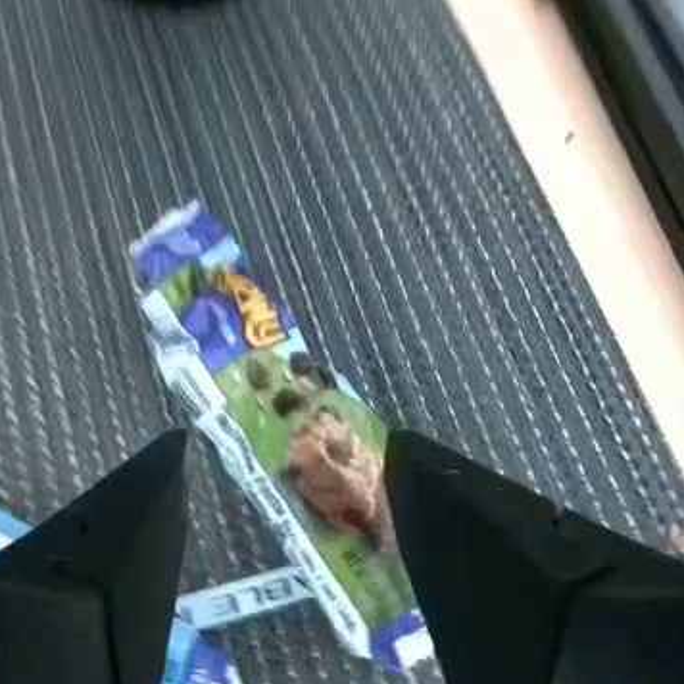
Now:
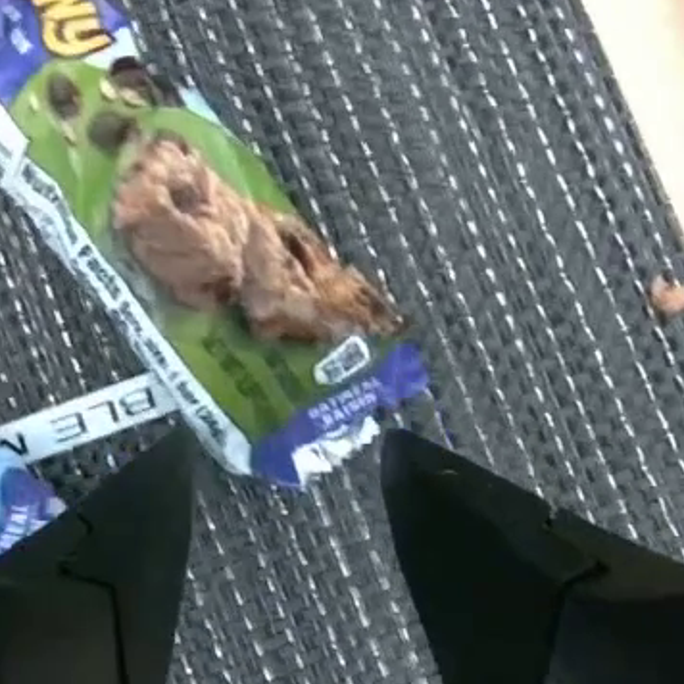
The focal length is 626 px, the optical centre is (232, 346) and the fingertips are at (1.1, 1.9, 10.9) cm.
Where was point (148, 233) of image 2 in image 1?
[310, 474]
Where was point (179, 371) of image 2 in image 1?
[324, 575]
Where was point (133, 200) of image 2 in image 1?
[300, 450]
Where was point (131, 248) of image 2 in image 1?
[296, 483]
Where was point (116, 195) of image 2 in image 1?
[288, 445]
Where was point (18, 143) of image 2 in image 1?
[218, 399]
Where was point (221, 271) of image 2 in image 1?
[360, 506]
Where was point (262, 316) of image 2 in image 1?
[386, 539]
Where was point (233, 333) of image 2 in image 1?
[366, 551]
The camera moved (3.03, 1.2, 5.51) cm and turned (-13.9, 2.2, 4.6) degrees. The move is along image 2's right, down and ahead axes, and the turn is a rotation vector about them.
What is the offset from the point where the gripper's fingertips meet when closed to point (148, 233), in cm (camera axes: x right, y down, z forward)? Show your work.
Same point in image 1: (310, 474)
Lens distortion: small
Without the rotation = (310, 474) rotated by (13.9, -2.2, -4.6) degrees = (288, 315)
Parallax in x = 288 - 148 = 140 px
Pixels from centre = 288 - 232 = 56 px
Depth = (focal length * move right - pixels from centre * move ahead) / parallax = (626 * 3.03 - 56 * 5.51) / 140 = (1896.78 - 308.56) / 140 = 1588.22 / 140 = 11.3 cm
Right of the camera = (x - centre x) * depth / focal length = (148 - 232) * 11.3 / 626 = -1.5 cm
Down from the camera = (y - centre y) * depth / focal length = (233 - 346) * 11.3 / 626 = -2.0 cm
From the fingertips = (right, down, depth) - fingertips = (-1.5, -2.0, 11.3) - (1.1, 1.9, 10.9) = (-2.6, -3.9, 0.4) cm
Between the fingers? no
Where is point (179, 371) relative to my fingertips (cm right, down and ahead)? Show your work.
Same point in image 1: (324, 575)
Lens distortion: small
Without the rotation = (324, 575) rotated by (13.9, -2.2, -4.6) degrees = (306, 407)
Parallax in x = 306 - 179 = 127 px
Pixels from centre = 306 - 232 = 74 px
Depth = (focal length * move right - pixels from centre * move ahead) / parallax = (626 * 3.03 - 74 * 5.51) / 127 = (1896.78 - 407.74) / 127 = 1489.04 / 127 = 11.7 cm
Right of the camera = (x - centre x) * depth / focal length = (179 - 232) * 11.7 / 626 = -1.0 cm
Down from the camera = (y - centre y) * depth / focal length = (371 - 346) * 11.7 / 626 = 0.5 cm
From the fingertips = (right, down, depth) - fingertips = (-1.0, 0.5, 11.7) - (1.1, 1.9, 10.9) = (-2.1, -1.4, 0.8) cm
Between the fingers? maybe
